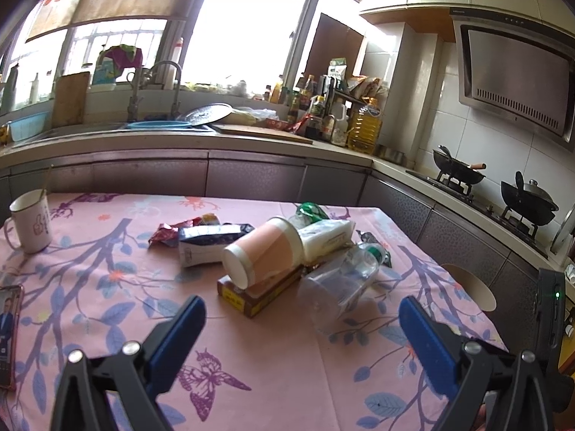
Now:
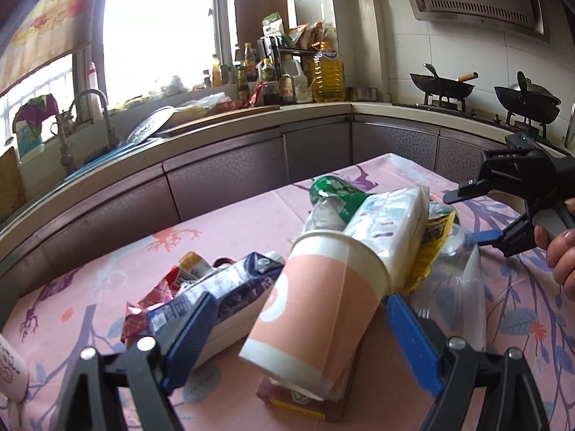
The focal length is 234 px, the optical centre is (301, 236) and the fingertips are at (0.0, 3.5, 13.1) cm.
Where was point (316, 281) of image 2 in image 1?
[266, 232]
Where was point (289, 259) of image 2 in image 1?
[261, 224]
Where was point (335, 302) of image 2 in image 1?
[269, 243]
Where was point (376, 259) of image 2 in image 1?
[299, 239]
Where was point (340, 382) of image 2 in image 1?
[259, 290]
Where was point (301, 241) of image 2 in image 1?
[270, 219]
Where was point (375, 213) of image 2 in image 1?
[317, 225]
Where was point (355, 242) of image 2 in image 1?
[292, 226]
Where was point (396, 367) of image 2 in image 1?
[295, 309]
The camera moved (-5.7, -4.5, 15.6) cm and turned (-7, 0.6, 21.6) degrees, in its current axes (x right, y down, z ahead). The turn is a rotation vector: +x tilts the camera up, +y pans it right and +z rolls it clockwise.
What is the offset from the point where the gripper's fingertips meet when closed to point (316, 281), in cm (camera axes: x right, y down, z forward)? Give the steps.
In image 1: (266, 232)
Lens distortion: small
Corrected for the turn = (266, 232) rotated by (7, -0.6, -21.6) degrees = (259, 218)
Disparity in y = 218 - 281 = -63 px
Pixels from centre = 218 - 236 = -18 px
Depth = (focal length × move down - pixels from centre × move ahead) / disparity = (234 × (-4.5) - (-18) × 15.6) / (-63) = (-1053 - (-280.8)) / (-63) = -772.2 / (-63) = 12.3 cm
Right of the camera = (x - centre x) × depth / focal length = (316 - 301) × 12.3 / 234 = 0.8 cm
Down from the camera = (y - centre y) × depth / focal length = (281 - 236) × 12.3 / 234 = 2.4 cm
Offset = (right, down, depth) - fingertips = (0.8, 2.4, 12.3) - (0.0, 3.5, 13.1) = (0.8, -1.1, -0.8) cm
If I closed now, would that point be between the fingertips? maybe
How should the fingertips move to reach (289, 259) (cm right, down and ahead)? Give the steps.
In image 1: (261, 224)
Lens distortion: small
Corrected for the turn = (261, 224) rotated by (7, -0.6, -21.6) degrees = (251, 212)
Disparity in y = 212 - 259 = -47 px
Pixels from centre = 212 - 236 = -24 px
Depth = (focal length × move down - pixels from centre × move ahead) / disparity = (234 × (-4.5) - (-24) × 15.6) / (-47) = (-1053 - (-374.4)) / (-47) = -678.6 / (-47) = 14.4 cm
Right of the camera = (x - centre x) × depth / focal length = (289 - 301) × 14.4 / 234 = -0.7 cm
Down from the camera = (y - centre y) × depth / focal length = (259 - 236) × 14.4 / 234 = 1.4 cm
Offset = (right, down, depth) - fingertips = (-0.7, 1.4, 14.4) - (0.0, 3.5, 13.1) = (-0.7, -2.1, 1.3) cm
If I closed now, would that point be between the fingertips? no
